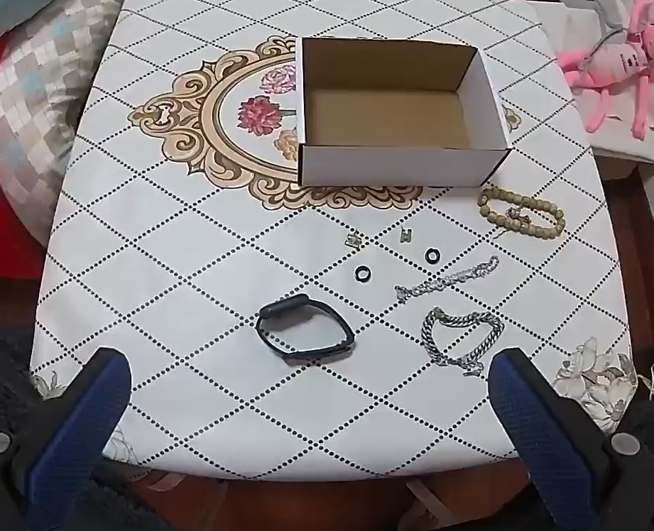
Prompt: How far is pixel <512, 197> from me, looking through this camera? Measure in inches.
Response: 16 inches

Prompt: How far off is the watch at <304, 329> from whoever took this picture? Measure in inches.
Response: 14 inches

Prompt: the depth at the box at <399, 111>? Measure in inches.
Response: 16 inches

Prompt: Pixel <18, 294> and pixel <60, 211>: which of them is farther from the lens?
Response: pixel <18, 294>

